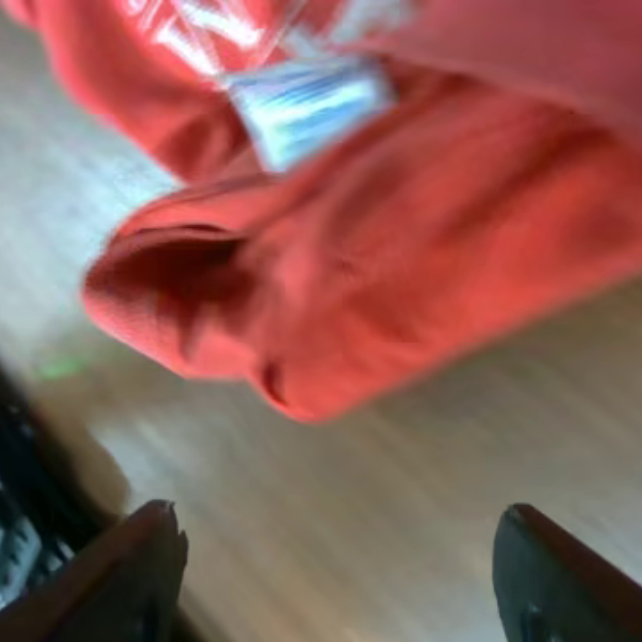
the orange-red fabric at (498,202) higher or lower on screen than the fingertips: higher
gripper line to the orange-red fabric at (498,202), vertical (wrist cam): up: 4 centimetres
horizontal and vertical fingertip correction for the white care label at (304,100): left: 1 centimetre, up: 6 centimetres
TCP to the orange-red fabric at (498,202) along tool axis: 7 centimetres
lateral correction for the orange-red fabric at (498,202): right
